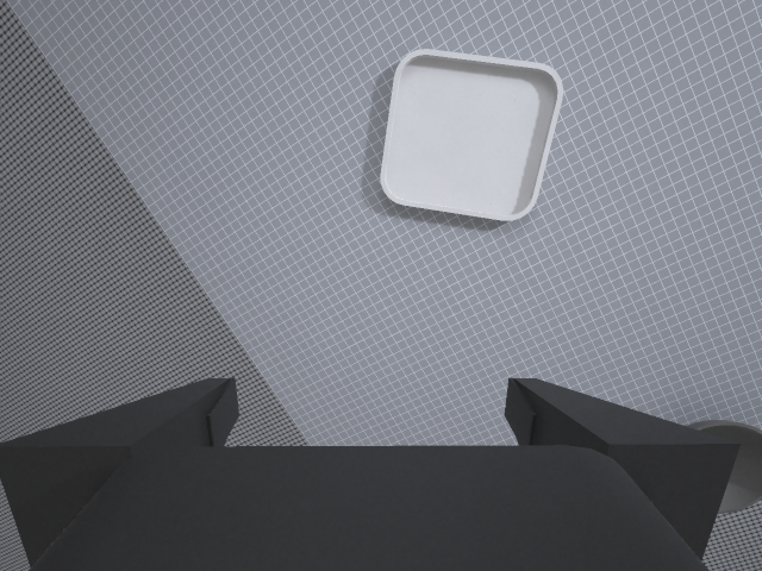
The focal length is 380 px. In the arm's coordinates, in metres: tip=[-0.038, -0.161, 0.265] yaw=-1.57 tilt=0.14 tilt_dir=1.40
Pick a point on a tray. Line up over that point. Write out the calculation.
Tray: pixel (469, 133)
Where the gripper would land: (408, 256)
Error right in the picture ~ 0.048 m
Error up in the picture ~ 0.106 m
Picture right, in the arm's axes = (cos(yaw), sin(yaw)) = (cos(-1.57), sin(-1.57)) = (0.001, -1.000)
Picture up, in the arm's axes = (-sin(yaw), cos(yaw)) = (1.000, 0.001)
Move = error right * picture right + error up * picture up = 0.048 * (0.001, -1.000) + 0.106 * (1.000, 0.001) = (0.106, -0.048) m
New position = tip + move = (-0.038, -0.161) + (0.106, -0.048) = (0.068, -0.209) m
Distance to move = sqrt(0.106**2 + (-0.048)**2) = 0.116 m
Lined up before the move (within 0.02 m)? 0.116 >= 0.02, so no
